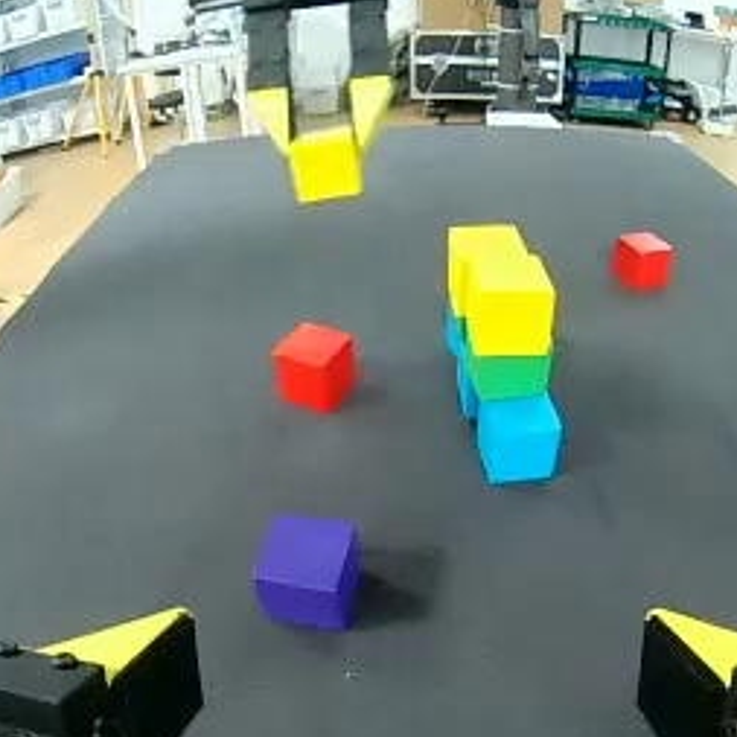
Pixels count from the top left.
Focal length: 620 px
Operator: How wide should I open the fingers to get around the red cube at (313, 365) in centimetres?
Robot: 4.0 cm
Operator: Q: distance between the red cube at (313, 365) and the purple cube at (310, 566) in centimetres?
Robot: 11.6 cm
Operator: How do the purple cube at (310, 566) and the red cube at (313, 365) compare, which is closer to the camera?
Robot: The purple cube
